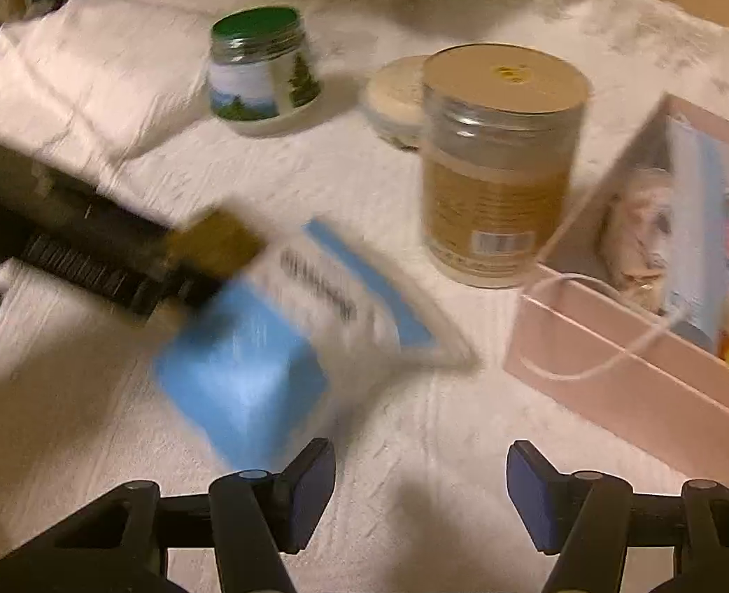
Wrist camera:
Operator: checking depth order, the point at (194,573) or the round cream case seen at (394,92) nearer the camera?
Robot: Of the point at (194,573) and the round cream case seen at (394,92), the shallower in depth is the point at (194,573).
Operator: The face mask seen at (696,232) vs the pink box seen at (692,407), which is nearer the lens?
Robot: In the comparison between the face mask seen at (696,232) and the pink box seen at (692,407), the closer to the camera is the pink box.
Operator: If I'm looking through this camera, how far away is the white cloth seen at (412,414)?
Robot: The z-distance from the camera to the white cloth seen at (412,414) is 216mm.
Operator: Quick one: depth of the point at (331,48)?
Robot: The depth of the point at (331,48) is 445mm.
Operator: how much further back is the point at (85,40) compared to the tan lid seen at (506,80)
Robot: Along the depth axis, the point at (85,40) lies beyond the tan lid seen at (506,80) by 292mm.
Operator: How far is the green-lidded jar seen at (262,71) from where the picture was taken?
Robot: From the viewpoint of this photo, the green-lidded jar seen at (262,71) is 333mm away.
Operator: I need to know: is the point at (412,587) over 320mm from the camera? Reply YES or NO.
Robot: NO.
